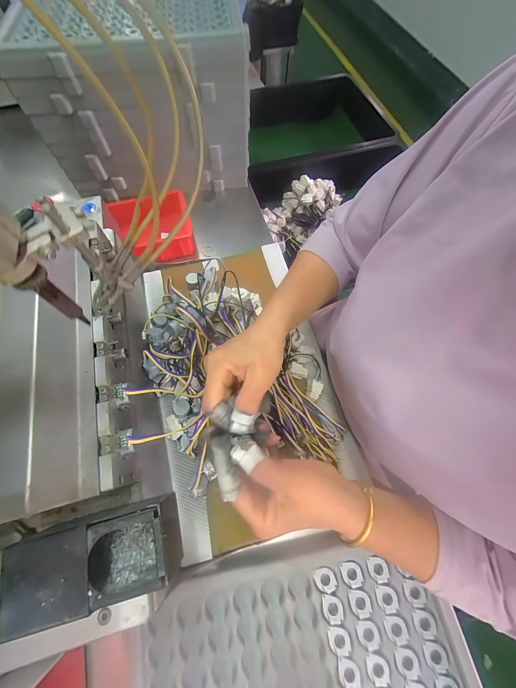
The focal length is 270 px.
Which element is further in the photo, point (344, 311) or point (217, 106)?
point (217, 106)

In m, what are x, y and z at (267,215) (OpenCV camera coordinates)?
(0.026, -0.382, 0.784)

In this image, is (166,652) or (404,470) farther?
(166,652)

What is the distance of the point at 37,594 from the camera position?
181 mm

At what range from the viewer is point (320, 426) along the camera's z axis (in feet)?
1.227

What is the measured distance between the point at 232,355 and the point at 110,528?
15.7cm

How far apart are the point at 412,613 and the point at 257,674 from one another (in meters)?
0.201

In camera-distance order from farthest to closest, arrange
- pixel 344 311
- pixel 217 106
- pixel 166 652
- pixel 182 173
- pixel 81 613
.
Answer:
pixel 182 173 → pixel 217 106 → pixel 166 652 → pixel 344 311 → pixel 81 613

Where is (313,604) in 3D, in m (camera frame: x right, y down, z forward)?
(0.069, 0.330, 0.348)

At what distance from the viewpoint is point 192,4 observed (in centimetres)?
44.3

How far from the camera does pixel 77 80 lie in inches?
16.42

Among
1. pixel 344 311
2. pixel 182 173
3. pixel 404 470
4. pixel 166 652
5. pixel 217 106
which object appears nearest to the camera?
pixel 404 470

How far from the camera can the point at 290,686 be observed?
32.4cm

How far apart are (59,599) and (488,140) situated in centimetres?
41.7

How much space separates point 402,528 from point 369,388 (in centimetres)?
12.7

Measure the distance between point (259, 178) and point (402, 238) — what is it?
2.552 feet

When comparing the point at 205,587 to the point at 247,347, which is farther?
the point at 205,587

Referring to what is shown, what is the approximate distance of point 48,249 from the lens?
14.2cm

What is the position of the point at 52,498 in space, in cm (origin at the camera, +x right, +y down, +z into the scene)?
(-15.5, 11.6, 19.7)

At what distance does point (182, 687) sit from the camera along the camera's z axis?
0.317 m

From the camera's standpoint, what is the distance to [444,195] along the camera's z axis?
0.200 m

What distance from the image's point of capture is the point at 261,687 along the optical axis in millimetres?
321

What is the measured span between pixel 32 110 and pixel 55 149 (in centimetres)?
7.0
